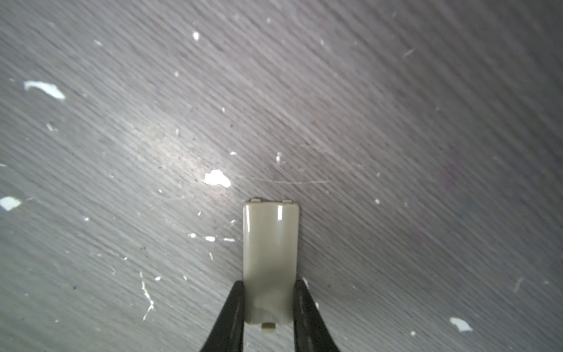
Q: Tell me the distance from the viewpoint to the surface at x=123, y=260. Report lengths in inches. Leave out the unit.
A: 4.0
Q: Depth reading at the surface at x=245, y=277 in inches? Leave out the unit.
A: 3.5
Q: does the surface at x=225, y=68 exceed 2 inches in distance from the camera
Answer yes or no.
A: yes
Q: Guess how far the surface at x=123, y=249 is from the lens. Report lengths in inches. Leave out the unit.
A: 3.9
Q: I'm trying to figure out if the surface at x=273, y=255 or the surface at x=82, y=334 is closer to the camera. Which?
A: surface at x=273, y=255
